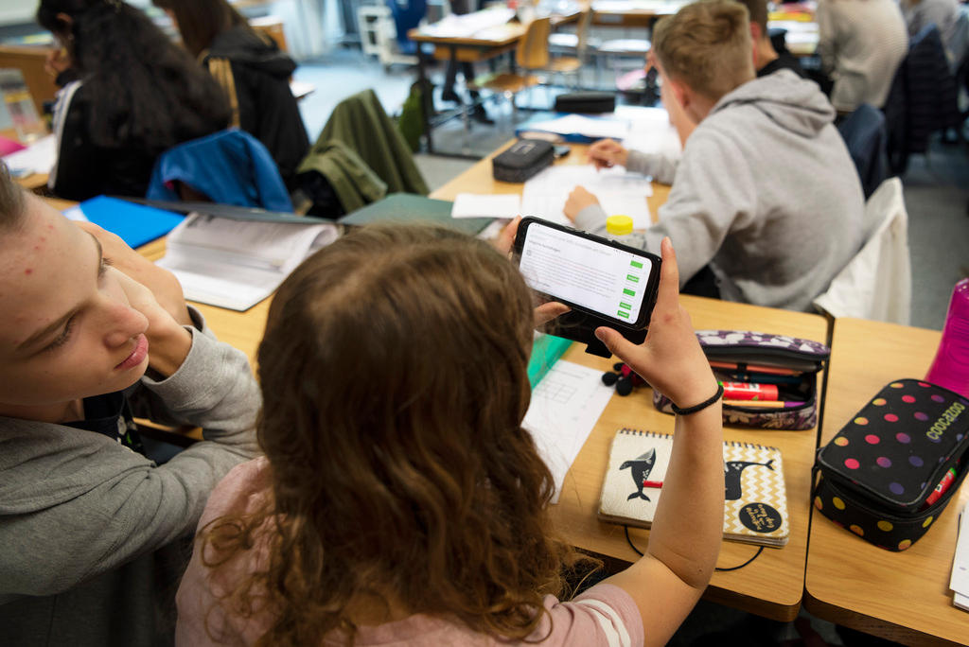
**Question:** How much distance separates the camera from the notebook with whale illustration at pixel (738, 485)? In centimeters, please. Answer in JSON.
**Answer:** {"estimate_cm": 84.9}

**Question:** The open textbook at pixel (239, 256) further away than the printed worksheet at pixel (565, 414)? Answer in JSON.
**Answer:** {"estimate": true}

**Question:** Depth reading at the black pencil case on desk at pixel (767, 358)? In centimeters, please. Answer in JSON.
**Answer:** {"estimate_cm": 95.2}

